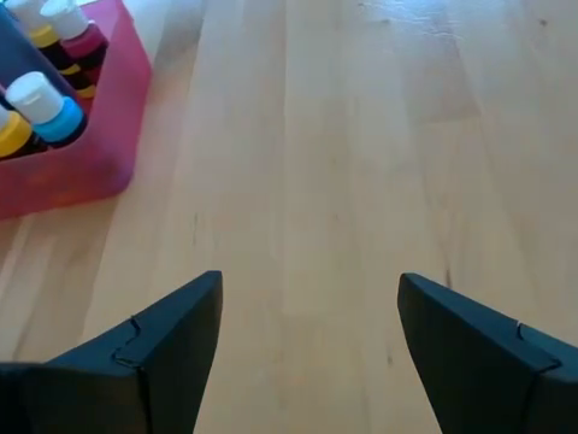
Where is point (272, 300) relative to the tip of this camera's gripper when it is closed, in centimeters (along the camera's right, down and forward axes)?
(-1.6, 3.2, 13.3)

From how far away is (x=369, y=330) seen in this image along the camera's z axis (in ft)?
0.726

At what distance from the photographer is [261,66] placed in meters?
0.361

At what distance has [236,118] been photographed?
0.333 m

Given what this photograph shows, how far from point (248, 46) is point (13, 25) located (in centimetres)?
20.7

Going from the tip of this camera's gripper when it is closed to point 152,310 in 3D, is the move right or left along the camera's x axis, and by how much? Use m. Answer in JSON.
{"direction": "left", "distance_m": 0.034}

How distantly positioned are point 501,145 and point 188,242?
0.225 metres

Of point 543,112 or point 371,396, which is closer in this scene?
point 371,396

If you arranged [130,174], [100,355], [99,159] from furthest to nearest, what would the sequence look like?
[130,174] → [99,159] → [100,355]

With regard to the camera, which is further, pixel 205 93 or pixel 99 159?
pixel 205 93

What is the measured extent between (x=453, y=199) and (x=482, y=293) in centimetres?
6.3

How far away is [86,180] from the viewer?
292 millimetres

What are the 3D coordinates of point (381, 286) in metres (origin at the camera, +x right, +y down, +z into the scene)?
(0.054, 0.041, 0.233)

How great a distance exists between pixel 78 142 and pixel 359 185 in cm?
19.4

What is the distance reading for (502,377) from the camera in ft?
0.215

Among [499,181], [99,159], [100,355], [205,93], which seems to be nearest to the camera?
[100,355]

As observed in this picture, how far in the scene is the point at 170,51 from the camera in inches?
16.02

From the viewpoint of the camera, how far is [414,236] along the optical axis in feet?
0.802

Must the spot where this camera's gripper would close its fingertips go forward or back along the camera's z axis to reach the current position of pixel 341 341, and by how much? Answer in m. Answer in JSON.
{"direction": "forward", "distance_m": 0.112}

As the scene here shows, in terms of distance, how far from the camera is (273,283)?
0.814 feet

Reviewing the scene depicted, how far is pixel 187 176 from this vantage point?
0.311 metres

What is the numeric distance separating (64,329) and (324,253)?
0.615 ft

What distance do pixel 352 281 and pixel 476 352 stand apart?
16.6 cm

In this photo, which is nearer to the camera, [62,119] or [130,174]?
[62,119]

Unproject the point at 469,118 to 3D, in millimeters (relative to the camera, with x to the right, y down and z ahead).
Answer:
(128, -70, 282)

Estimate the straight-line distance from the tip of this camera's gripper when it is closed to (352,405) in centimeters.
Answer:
12.5

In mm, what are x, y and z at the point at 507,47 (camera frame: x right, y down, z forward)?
(169, -131, 308)
